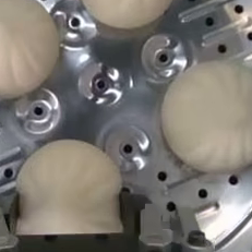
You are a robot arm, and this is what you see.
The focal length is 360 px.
The perforated tray at column 102, row 83 further away than the spot at column 29, row 219? Reply YES or NO. -> YES.
The spot at column 228, row 27 further away than the spot at column 89, row 220? Reply YES or NO. -> YES.
distance camera the spot at column 84, row 122 -> 10.4 inches.
